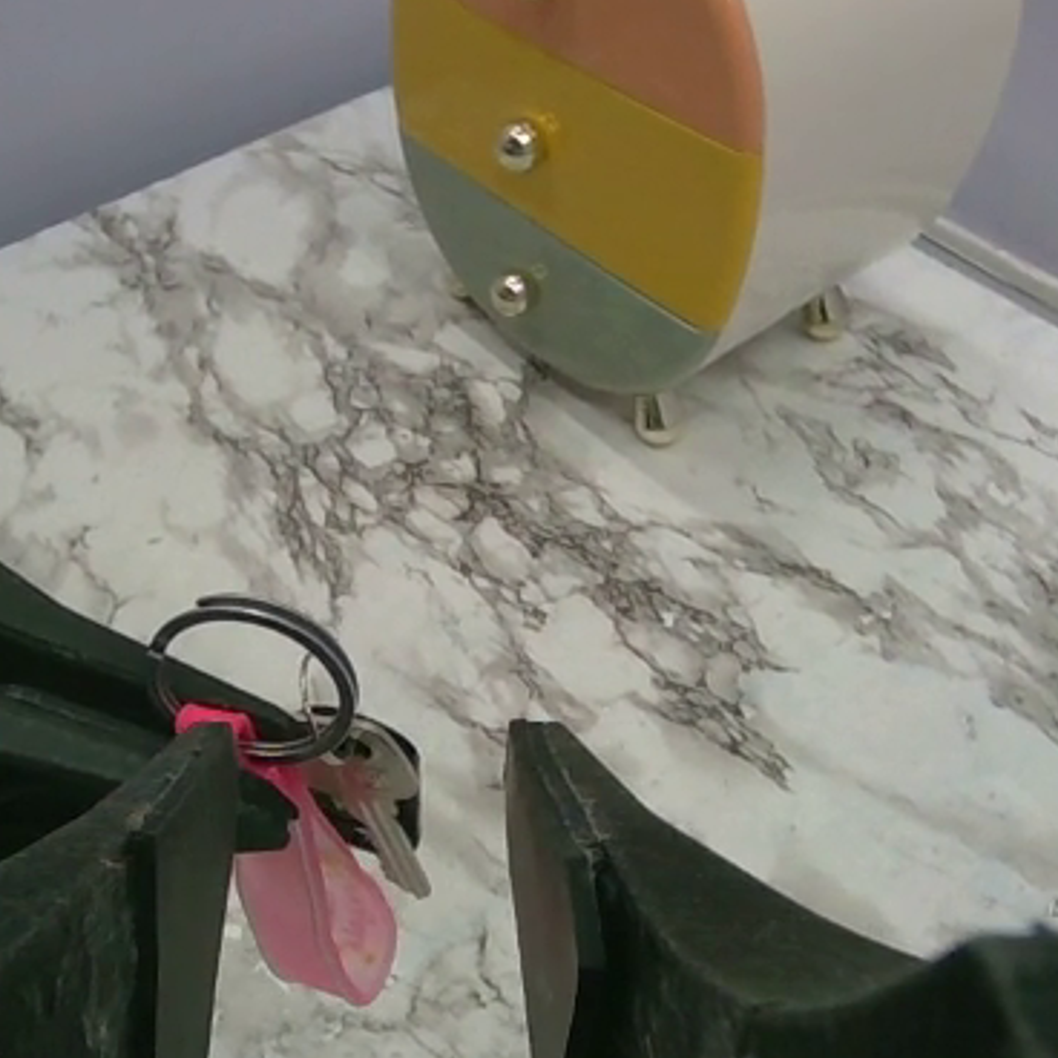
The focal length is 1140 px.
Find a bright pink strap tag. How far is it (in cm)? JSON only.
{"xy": [323, 924], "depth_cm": 20.6}
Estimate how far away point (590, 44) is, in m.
0.439
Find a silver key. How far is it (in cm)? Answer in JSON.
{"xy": [369, 774], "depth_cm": 17.5}
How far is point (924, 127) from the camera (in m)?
0.469
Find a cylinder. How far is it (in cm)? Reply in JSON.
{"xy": [682, 113], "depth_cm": 42.0}
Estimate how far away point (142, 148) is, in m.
0.757
